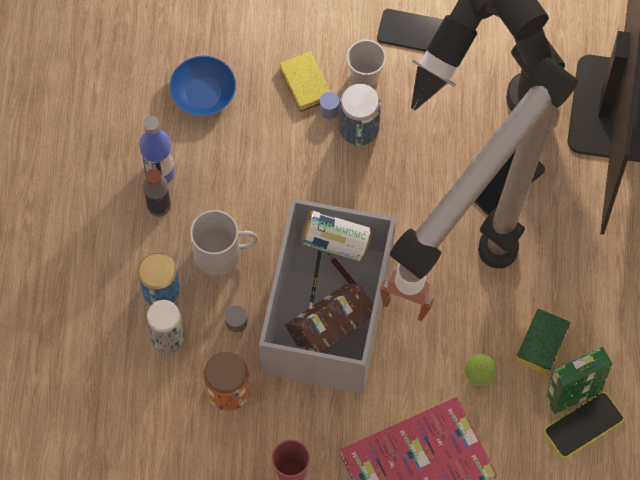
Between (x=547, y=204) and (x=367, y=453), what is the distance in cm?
63.3

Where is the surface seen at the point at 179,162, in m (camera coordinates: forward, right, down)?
(4.370, -0.280, -0.154)

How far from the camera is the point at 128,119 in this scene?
14.453ft

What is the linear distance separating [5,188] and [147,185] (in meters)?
0.32

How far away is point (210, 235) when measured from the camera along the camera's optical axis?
430.7cm

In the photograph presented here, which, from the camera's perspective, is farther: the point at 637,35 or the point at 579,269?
the point at 579,269

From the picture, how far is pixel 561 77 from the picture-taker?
145.56 inches

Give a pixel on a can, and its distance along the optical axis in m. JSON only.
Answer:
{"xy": [336, 236], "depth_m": 4.106}

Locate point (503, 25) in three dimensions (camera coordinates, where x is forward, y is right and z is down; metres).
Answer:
(4.483, 0.375, -0.439)

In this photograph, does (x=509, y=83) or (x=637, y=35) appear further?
(x=509, y=83)

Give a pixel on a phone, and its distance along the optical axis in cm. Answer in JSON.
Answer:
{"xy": [407, 29], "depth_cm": 447.0}

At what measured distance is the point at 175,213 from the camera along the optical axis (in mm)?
4329

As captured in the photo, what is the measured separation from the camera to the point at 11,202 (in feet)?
14.23

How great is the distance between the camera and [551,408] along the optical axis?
4.17 m

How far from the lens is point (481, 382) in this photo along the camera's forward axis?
4.16m

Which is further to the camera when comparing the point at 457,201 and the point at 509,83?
the point at 509,83

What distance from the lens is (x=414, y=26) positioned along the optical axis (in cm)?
447.3

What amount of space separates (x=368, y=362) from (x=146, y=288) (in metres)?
0.45

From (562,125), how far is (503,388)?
57.0 cm
